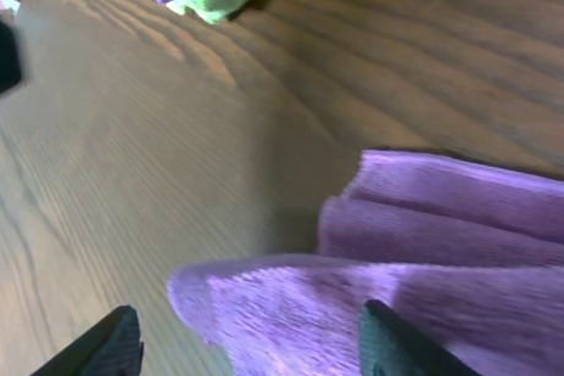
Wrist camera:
Is 65mm more than the distance from the fingertips to the soft lilac cloth located at (490, 248)? Write 1 for yes and 0 for no. -> 0
